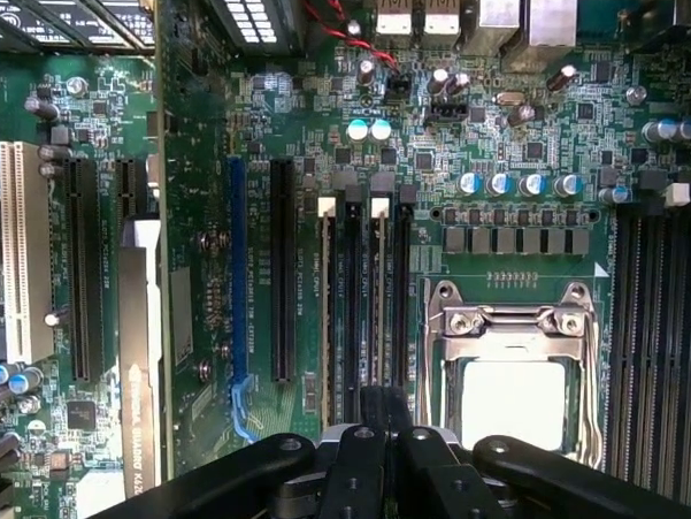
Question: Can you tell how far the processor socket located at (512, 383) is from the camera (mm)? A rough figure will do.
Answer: Approximately 185mm.

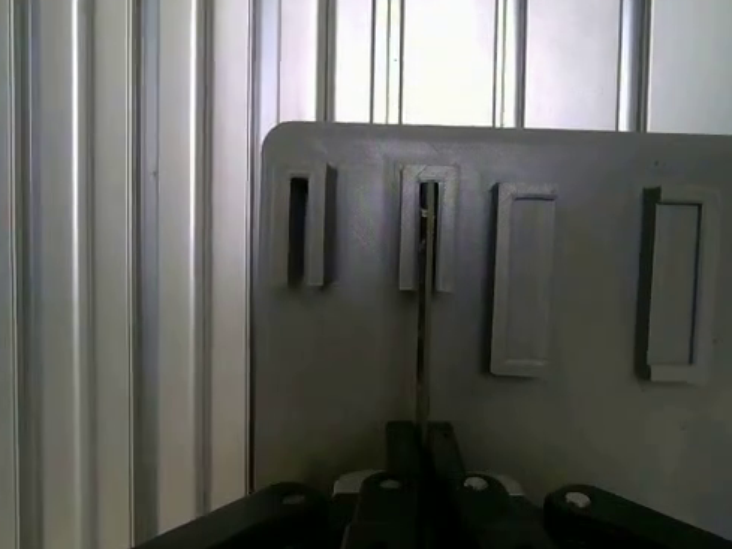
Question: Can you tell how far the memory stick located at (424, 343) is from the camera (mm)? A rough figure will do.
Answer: Approximately 185mm.

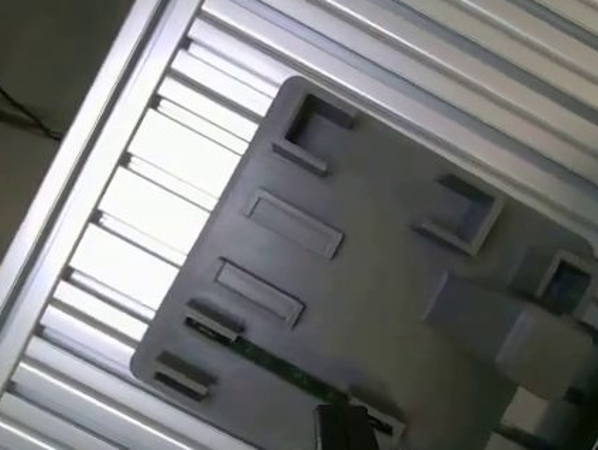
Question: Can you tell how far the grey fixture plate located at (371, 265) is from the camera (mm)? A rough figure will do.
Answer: Approximately 336mm.

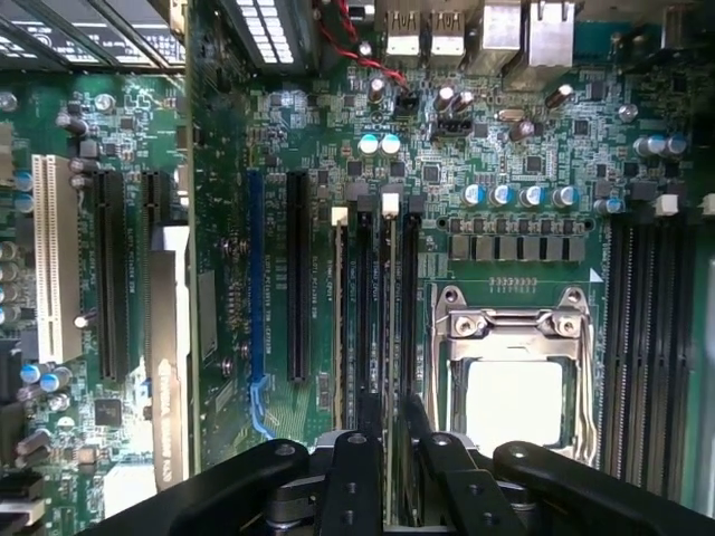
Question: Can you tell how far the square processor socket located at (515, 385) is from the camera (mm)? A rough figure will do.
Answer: Approximately 193mm.

